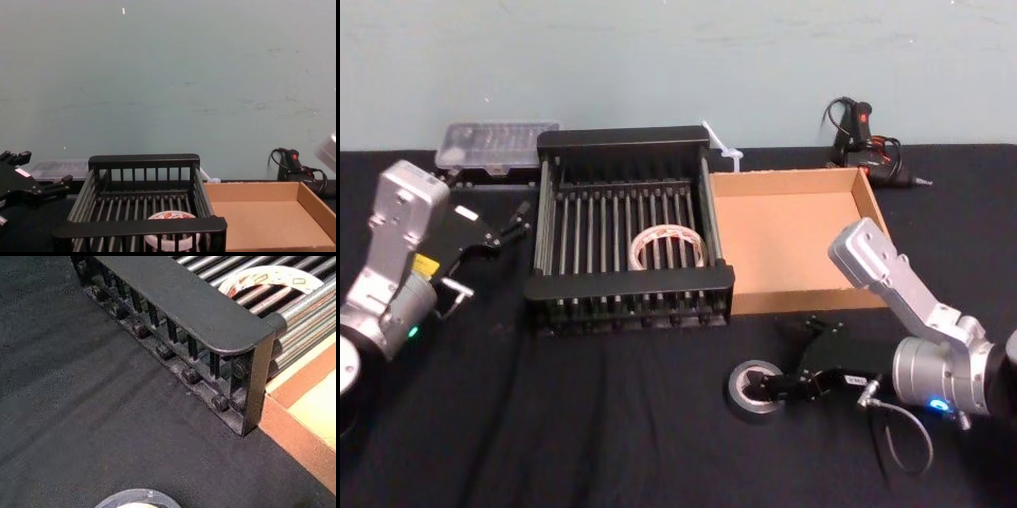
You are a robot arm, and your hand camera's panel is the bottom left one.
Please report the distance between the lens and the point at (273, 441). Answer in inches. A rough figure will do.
around 9 in
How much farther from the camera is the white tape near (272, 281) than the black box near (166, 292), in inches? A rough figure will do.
around 4 in
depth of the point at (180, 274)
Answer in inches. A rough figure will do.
around 8 in
